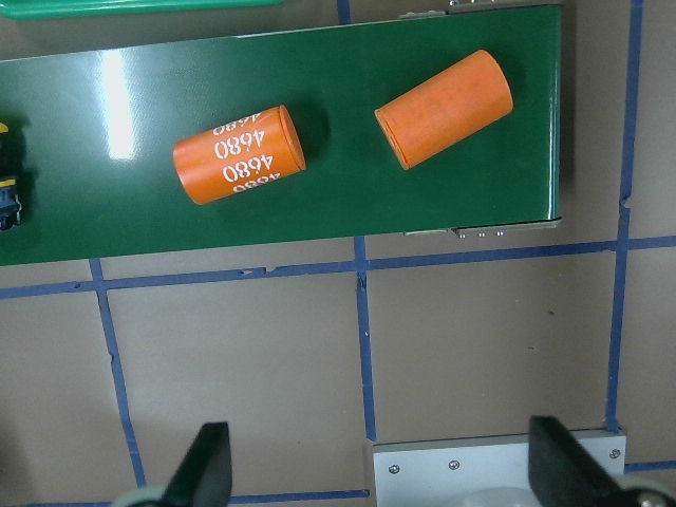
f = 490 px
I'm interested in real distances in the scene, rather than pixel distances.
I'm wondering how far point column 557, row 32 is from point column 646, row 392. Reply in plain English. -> Looks like 14.2 in.
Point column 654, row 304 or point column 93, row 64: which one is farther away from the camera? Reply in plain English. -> Point column 654, row 304 is deeper.
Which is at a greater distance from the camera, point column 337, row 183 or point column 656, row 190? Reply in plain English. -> point column 656, row 190
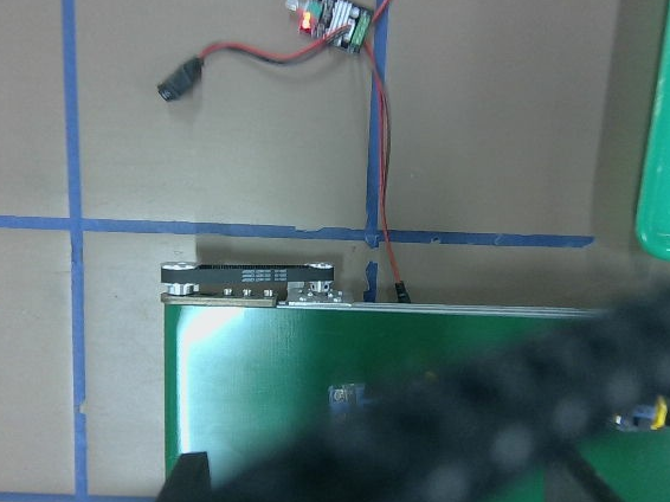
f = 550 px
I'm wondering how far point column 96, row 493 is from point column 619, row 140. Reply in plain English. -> Looks like 20.9 in.
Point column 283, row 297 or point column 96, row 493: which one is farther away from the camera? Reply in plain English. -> Point column 96, row 493 is deeper.
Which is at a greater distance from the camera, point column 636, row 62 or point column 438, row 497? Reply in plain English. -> point column 636, row 62
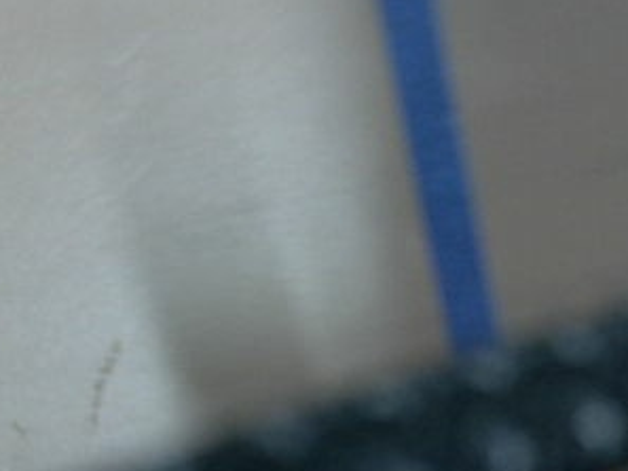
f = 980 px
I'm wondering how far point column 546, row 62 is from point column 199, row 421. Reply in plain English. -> Looks like 3.7 in.
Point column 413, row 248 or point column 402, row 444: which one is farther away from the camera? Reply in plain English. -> Point column 413, row 248 is deeper.
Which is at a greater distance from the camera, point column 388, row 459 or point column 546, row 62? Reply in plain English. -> point column 546, row 62
